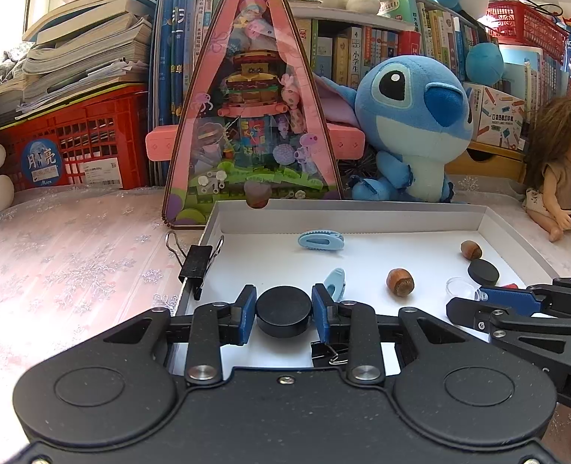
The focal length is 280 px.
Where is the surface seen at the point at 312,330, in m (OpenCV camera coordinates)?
(0.016, 0.060, 0.161)

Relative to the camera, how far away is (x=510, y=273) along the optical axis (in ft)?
0.69

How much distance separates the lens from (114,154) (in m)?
0.31

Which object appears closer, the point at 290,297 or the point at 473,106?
the point at 290,297

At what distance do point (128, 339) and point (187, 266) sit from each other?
0.285 feet

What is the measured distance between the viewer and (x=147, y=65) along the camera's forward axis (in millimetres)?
277

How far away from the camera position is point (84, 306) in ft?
0.53

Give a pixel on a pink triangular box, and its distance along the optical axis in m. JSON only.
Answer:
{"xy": [253, 113], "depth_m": 0.238}

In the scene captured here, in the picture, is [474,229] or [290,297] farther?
[474,229]

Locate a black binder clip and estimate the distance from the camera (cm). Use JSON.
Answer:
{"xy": [197, 261], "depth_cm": 16.8}

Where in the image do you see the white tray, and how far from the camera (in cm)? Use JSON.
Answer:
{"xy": [348, 217], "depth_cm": 25.7}

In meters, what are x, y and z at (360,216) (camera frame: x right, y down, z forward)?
(0.070, -0.015, 0.257)

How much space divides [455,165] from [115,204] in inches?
18.88

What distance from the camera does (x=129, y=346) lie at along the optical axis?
0.06 metres

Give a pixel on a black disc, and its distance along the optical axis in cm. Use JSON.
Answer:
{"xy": [283, 316], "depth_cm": 14.9}

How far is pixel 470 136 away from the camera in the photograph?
0.25 m

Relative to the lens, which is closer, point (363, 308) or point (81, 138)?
point (363, 308)

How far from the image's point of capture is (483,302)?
0.14 m

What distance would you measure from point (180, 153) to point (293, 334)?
18.6cm

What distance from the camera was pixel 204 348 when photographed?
0.234 ft

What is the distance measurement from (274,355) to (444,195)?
0.25 meters
